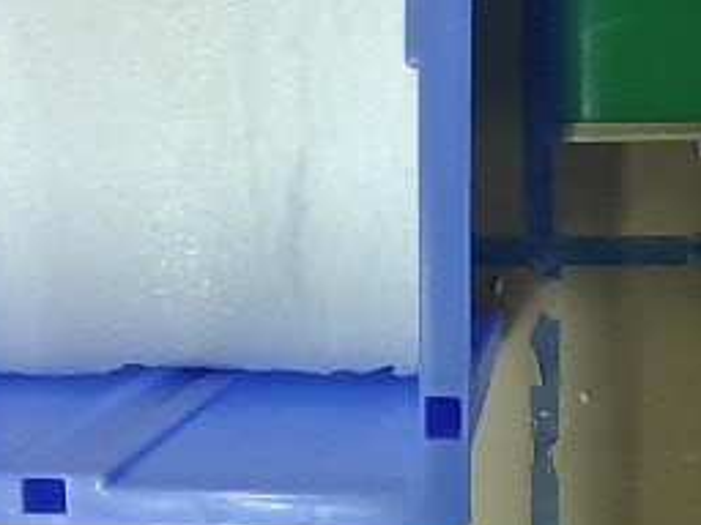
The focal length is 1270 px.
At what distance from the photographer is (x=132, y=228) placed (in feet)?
1.348

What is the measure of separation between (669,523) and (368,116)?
173 mm

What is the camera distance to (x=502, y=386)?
43.1 centimetres

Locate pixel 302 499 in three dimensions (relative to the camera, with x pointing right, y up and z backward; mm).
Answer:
(-11, -56, -302)

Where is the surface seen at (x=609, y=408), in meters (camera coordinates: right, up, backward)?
(0.088, -0.050, -0.426)

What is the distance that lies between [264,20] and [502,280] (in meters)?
0.112

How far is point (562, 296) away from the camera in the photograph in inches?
16.72

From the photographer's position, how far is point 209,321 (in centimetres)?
41.0

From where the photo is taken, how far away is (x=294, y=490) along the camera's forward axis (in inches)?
12.02

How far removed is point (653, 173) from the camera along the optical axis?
41.5 centimetres

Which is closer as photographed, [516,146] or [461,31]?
[461,31]

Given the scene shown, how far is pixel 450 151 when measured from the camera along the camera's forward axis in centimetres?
28.7

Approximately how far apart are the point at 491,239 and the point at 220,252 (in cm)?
8.9

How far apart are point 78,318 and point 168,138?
64mm

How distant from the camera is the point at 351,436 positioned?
0.348 meters

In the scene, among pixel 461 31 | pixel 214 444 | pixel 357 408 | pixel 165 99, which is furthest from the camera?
pixel 165 99

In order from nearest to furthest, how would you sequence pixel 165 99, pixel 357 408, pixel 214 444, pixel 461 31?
1. pixel 461 31
2. pixel 214 444
3. pixel 357 408
4. pixel 165 99

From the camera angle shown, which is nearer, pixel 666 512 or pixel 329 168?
pixel 329 168

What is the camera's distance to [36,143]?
1.356ft

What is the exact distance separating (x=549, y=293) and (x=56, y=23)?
174 mm

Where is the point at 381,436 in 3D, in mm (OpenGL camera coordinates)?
(8, -47, -347)

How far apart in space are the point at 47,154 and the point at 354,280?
10.1 cm

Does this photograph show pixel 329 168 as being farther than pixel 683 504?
No
